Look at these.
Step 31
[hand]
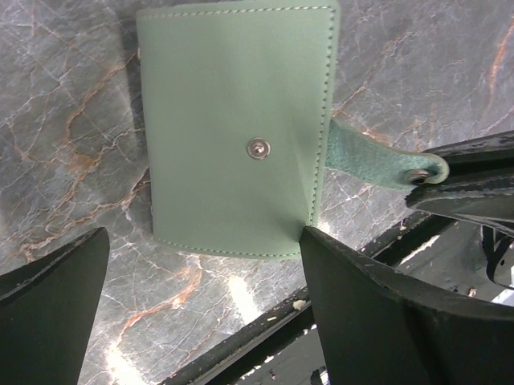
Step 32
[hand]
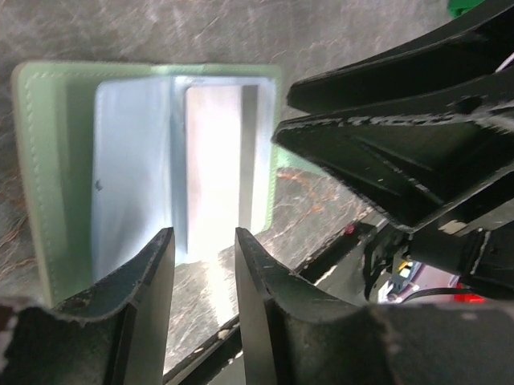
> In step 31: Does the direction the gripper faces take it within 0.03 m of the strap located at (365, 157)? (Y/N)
N.
